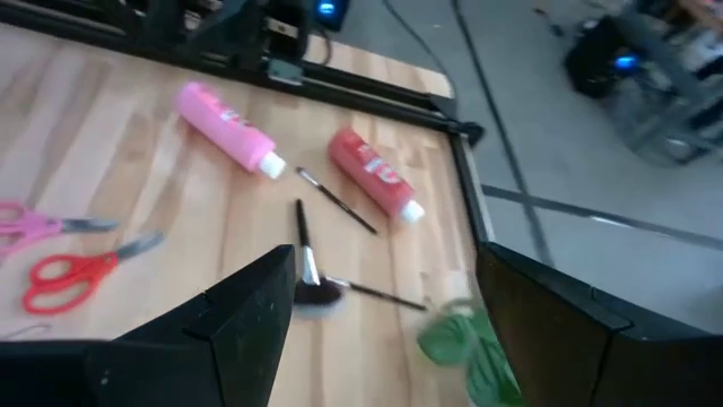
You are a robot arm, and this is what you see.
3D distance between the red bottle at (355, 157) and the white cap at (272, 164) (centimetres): 11
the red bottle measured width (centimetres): 5
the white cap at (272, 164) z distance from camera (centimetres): 47
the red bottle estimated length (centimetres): 16
